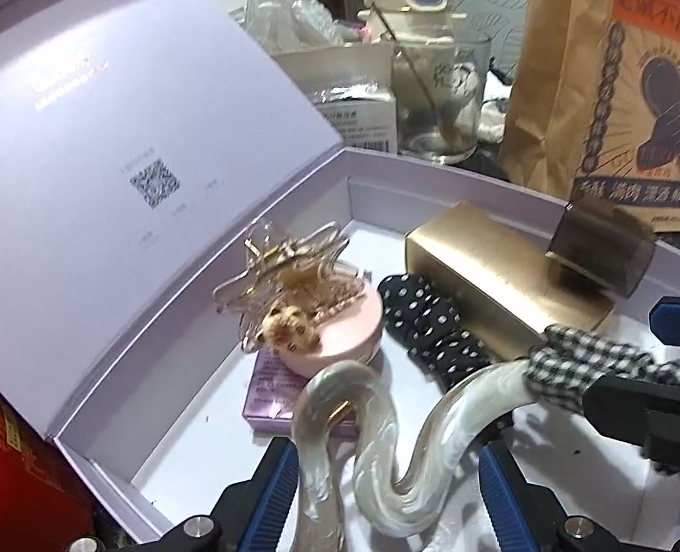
extra camera distance the point at <283, 22> compared to the point at <288, 331>: 0.153 meters
distance between the point at <517, 15> and the point at <288, 331>: 0.668 meters
camera depth of the point at <665, 546>: 0.082 meters
depth of the point at <517, 15>: 0.531 meters
the point at <175, 411> depth from viewpoint: 0.181 meters
